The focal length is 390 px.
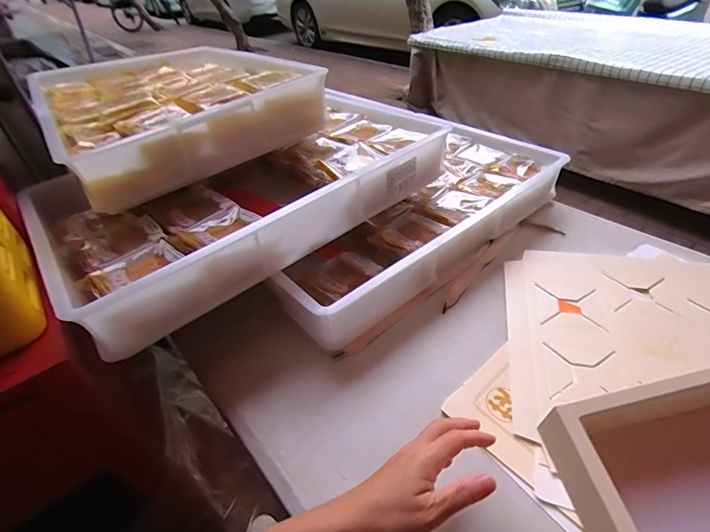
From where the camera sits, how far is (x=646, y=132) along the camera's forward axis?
1932mm

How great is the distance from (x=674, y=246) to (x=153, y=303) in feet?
2.67

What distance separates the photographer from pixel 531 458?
41.9 centimetres

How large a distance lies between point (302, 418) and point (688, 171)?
224.5cm

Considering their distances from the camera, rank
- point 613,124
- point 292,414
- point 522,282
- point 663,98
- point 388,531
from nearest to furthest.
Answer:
point 388,531 → point 292,414 → point 522,282 → point 663,98 → point 613,124

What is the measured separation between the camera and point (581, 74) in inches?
81.64

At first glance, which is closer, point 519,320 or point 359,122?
point 519,320

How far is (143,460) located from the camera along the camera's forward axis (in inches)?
21.65

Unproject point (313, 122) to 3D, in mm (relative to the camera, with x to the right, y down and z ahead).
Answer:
(-72, -252, 688)

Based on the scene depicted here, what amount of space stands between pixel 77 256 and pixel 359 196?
15.69 inches

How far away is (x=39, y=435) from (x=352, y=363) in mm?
356

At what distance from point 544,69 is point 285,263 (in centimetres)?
233.9

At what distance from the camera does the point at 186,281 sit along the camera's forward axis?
1.479ft

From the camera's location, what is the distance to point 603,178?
2.18 metres

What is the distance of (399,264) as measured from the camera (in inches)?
21.53

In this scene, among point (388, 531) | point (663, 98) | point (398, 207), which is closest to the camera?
point (388, 531)

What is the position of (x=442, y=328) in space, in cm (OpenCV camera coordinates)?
(12.9, 9.1, 57.4)

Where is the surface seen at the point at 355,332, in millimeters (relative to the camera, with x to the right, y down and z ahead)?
(1, 94, 555)

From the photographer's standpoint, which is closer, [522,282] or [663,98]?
[522,282]

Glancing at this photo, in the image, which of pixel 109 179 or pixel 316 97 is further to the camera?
pixel 316 97

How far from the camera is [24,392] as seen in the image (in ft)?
1.27

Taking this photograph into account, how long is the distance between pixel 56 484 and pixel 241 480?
31.1 centimetres

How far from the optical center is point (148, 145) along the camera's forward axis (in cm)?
52.1
